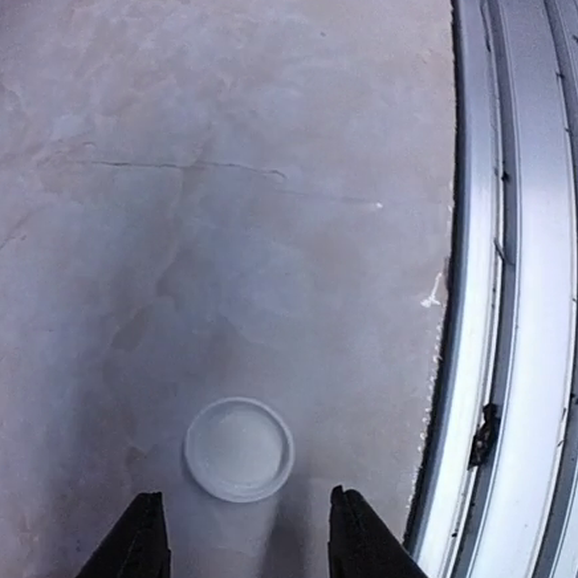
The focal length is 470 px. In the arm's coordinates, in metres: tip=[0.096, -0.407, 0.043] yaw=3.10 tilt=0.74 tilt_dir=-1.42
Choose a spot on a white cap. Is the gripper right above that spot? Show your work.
White cap: at (237, 444)
Where the gripper would land: (268, 485)
Error right in the image ~ -0.010 m
Error up in the image ~ 0.013 m
Image right, in the arm's axes = (cos(yaw), sin(yaw)) = (cos(3.10), sin(3.10)) = (-0.999, 0.042)
Image up, in the arm's axes = (-sin(yaw), cos(yaw)) = (-0.042, -0.999)
Move = error right * image right + error up * image up = -0.010 * (-0.999, 0.042) + 0.013 * (-0.042, -0.999) = (0.009, -0.013) m
New position = tip + move = (0.096, -0.407) + (0.009, -0.013) = (0.105, -0.420) m
Distance to move = sqrt(0.009**2 + (-0.013)**2) = 0.016 m
Lined up (within 0.02 m)? 0.016 < 0.02, so yes
